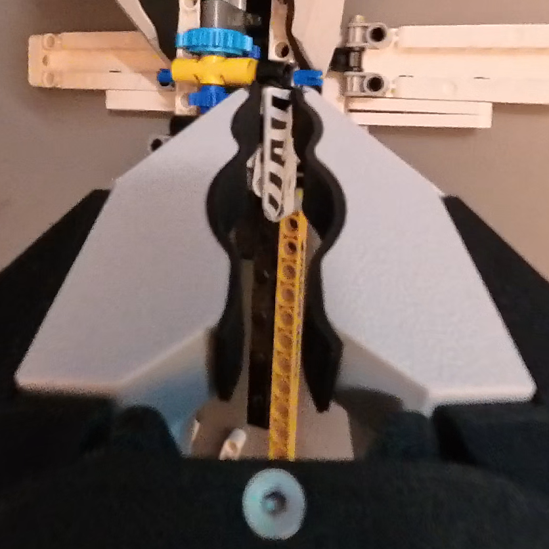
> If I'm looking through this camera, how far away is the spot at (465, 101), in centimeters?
Roughly 16.5 centimeters.
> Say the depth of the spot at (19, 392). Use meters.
Somewhere near 0.069 meters.
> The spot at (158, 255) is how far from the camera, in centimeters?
Somewhere near 8.3 centimeters.
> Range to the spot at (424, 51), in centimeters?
Maybe 16.7 centimeters.
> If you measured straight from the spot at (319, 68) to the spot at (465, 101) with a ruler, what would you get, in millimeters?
I'd say 52 millimeters.
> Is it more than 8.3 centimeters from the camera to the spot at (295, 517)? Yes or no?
No
